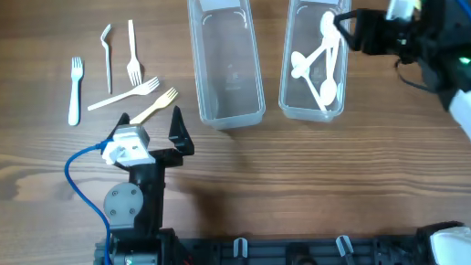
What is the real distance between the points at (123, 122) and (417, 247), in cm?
55.6
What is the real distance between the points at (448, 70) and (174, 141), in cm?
44.0
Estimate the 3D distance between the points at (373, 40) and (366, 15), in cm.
3.9
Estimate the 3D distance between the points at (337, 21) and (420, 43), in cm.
15.9
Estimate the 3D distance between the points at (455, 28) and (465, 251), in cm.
30.4
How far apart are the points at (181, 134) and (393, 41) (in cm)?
37.3
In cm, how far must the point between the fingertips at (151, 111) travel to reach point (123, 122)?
5.2
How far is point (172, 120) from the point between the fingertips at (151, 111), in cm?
6.3
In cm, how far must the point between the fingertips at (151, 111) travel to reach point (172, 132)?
8.8
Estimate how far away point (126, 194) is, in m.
0.595
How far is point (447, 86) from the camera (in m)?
0.523
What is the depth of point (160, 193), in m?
0.683
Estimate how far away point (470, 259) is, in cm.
56.2
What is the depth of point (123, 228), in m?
0.577
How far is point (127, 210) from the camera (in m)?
0.586
